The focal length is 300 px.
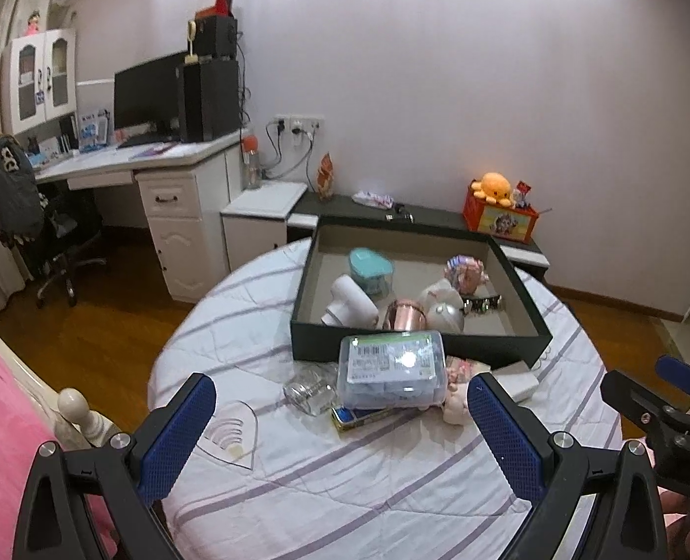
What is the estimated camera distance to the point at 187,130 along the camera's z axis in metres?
1.038

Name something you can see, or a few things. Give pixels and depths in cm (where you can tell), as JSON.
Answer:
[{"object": "clear box", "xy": [392, 369]}, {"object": "teal container", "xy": [369, 269], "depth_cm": 38.0}, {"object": "black tray", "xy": [321, 342], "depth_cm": 28.1}, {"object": "glass jar", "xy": [308, 395]}, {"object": "copper cup", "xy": [403, 314], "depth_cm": 30.5}]

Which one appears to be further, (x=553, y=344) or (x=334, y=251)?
(x=334, y=251)

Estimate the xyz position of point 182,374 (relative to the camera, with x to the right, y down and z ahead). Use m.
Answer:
(-0.163, 0.094, 0.263)

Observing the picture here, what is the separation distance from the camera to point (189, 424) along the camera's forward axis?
0.081 metres

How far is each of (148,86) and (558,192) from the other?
2199 millimetres

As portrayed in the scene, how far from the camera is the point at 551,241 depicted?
145.3cm

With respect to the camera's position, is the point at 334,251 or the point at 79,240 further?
the point at 79,240

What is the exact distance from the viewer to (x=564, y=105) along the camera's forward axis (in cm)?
101.7

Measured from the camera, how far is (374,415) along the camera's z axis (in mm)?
245

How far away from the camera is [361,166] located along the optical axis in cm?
140.4

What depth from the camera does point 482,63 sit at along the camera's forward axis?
3.322 feet

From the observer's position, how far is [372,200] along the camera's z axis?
1.401 m

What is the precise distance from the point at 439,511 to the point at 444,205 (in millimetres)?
1460

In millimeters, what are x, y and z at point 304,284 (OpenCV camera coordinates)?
(-45, 5, 341)

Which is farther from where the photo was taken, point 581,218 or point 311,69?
point 581,218

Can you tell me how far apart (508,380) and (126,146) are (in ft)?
5.997

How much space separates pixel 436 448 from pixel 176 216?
119.3cm
